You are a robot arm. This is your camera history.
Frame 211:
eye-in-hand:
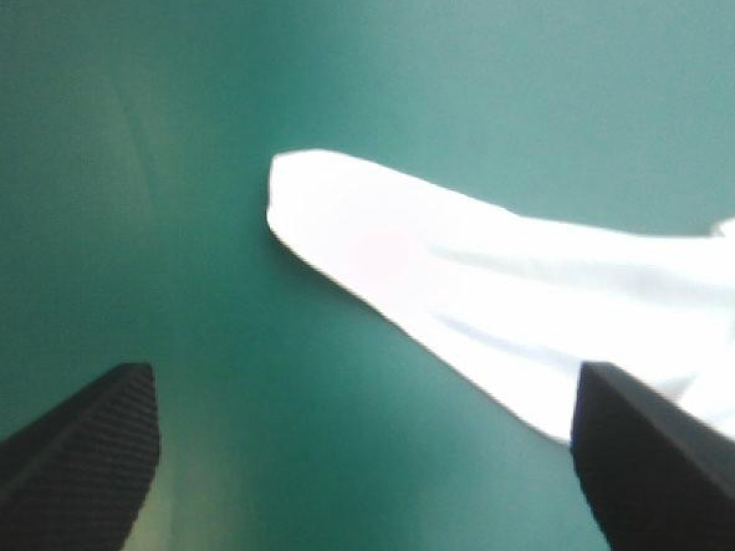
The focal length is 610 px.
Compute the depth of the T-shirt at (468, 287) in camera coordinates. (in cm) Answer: 30.7 centimetres
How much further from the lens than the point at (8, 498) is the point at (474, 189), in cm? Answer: 24.8 centimetres
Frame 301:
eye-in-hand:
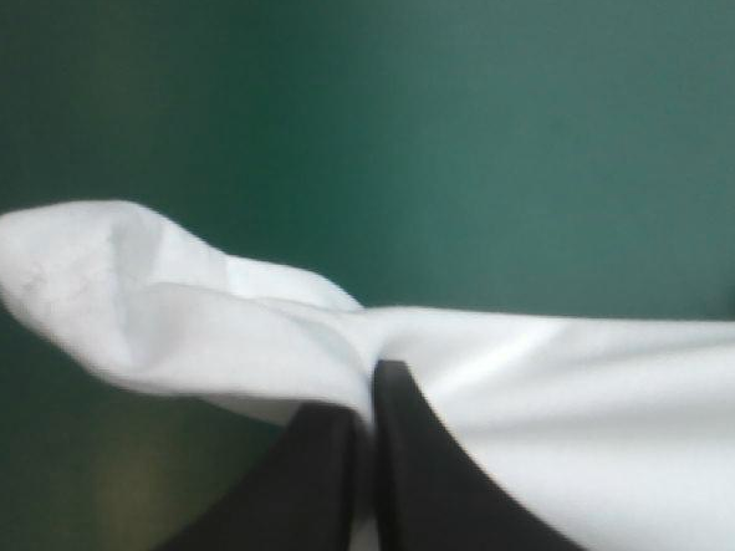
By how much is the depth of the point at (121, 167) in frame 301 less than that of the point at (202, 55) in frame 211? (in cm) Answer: 11.0 centimetres
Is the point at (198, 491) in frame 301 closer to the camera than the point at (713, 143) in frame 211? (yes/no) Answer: yes
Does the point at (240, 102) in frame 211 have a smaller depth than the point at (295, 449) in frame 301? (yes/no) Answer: no
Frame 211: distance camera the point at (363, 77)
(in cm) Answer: 34.1 centimetres
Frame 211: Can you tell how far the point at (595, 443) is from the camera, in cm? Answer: 11.2 centimetres
